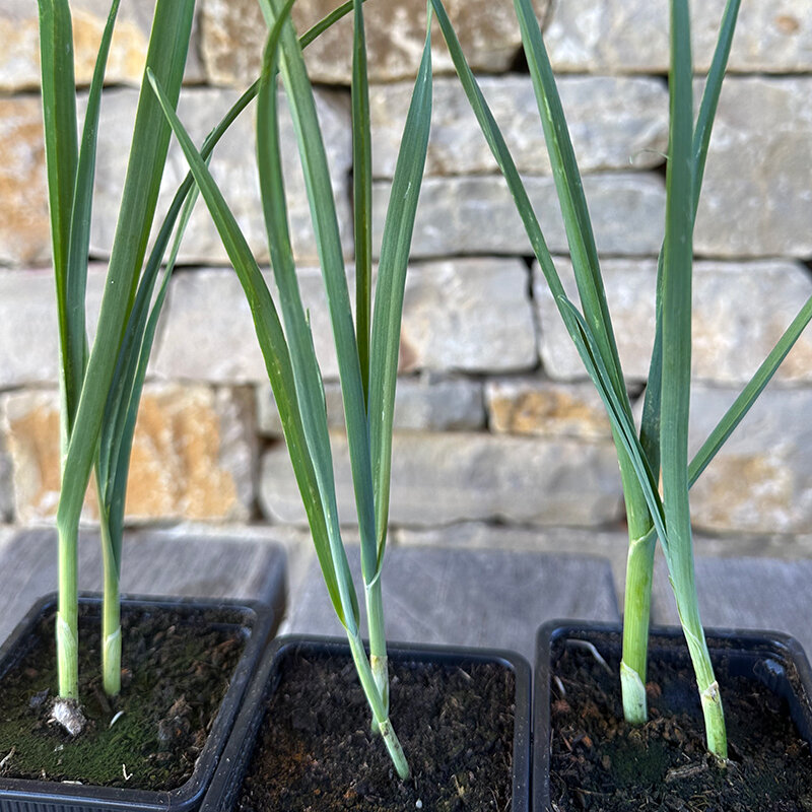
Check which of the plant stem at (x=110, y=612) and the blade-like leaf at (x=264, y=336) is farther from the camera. The plant stem.
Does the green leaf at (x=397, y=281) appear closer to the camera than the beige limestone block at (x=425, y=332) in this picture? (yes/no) Yes.
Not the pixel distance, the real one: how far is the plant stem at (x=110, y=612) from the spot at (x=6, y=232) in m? 0.286 metres.
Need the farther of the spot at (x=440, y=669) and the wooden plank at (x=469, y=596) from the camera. The wooden plank at (x=469, y=596).
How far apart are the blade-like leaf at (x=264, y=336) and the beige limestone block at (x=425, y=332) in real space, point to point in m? 0.295 metres.
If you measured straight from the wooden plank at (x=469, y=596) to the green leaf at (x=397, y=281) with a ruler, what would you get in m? 0.245 metres.
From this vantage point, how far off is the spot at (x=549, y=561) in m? 0.657 metres.
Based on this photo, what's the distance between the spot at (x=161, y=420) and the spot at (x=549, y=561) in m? 0.231 metres.
